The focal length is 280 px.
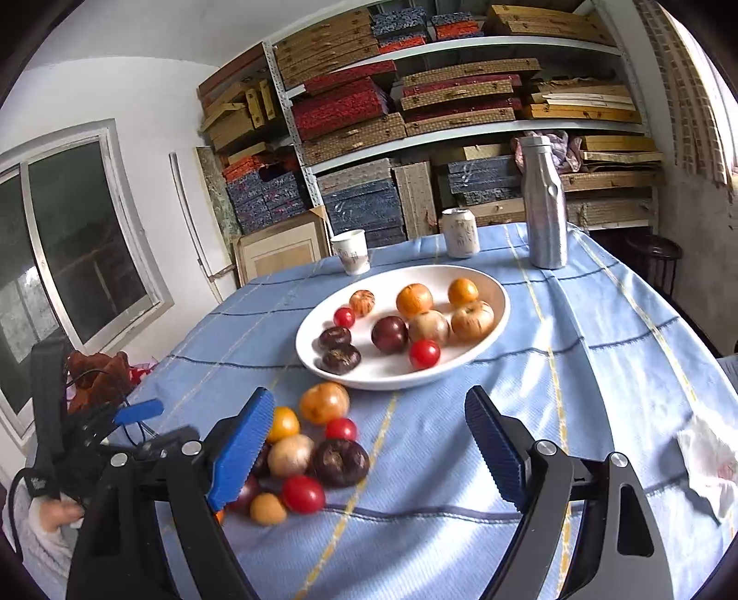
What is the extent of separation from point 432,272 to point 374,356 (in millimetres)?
178

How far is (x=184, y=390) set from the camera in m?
0.370

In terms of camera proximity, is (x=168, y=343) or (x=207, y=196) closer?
(x=168, y=343)

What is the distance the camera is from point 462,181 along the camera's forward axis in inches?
47.22

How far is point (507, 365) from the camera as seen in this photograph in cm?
25.0

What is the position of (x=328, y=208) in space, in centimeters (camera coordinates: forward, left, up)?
(145.3, 22.7, 57.4)

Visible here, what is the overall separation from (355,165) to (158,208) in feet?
3.631

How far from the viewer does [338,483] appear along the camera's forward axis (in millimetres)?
179

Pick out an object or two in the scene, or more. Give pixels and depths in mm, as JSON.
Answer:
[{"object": "blue tablecloth", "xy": [600, 323], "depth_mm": 246}, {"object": "white plate", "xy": [501, 296], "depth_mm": 304}]

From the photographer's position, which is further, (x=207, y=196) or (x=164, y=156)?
(x=207, y=196)

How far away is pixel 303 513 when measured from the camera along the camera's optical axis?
0.531 feet

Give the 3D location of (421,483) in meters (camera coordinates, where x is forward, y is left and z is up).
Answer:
(0.175, -0.036, -0.120)

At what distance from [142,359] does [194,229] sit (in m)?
0.793

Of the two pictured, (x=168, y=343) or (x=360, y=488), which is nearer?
(x=360, y=488)

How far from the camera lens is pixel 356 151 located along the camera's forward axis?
1238 millimetres

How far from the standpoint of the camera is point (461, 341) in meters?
0.293

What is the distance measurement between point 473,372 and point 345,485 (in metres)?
0.159

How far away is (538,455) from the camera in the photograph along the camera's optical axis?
2.55 inches
